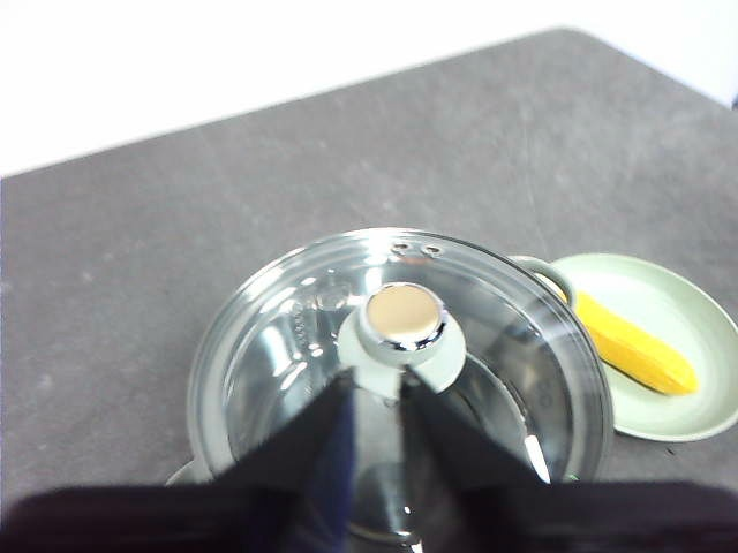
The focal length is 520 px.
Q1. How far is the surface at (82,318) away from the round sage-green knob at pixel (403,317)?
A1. 38.7 cm

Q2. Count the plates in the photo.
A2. One plate

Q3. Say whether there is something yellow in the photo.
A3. Yes, there is a long yellow object in the photo.

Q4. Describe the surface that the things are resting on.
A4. A dark grey tabletop

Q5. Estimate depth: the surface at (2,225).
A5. 60.1 cm

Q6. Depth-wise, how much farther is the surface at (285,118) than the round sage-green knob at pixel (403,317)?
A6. 49.7 cm

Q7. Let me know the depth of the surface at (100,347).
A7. 48.6 cm

